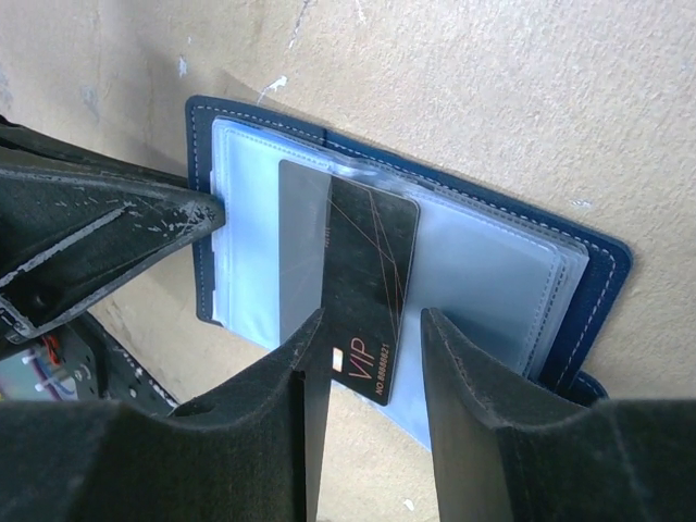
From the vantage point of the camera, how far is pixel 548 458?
0.043 metres

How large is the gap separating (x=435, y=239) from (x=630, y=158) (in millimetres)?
55

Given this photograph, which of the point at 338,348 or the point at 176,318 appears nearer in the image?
the point at 338,348

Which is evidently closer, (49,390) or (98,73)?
(98,73)

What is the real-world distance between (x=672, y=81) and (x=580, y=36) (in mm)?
22

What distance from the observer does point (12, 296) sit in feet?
0.568

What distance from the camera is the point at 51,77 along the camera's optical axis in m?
0.267

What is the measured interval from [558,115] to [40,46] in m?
0.271

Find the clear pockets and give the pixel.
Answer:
(477,273)

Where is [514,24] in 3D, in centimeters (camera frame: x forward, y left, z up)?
(11.2, -4.1, 5.7)

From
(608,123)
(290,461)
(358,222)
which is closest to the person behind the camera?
(290,461)

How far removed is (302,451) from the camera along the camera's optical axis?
86mm

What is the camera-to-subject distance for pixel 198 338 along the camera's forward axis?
0.905ft

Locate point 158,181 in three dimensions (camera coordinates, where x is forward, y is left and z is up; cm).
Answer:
(18.4, 7.1, 3.0)

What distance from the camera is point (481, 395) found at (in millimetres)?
78

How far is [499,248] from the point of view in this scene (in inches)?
5.05

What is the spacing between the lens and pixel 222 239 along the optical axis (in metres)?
0.200

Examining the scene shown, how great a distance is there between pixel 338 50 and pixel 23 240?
12.9 cm
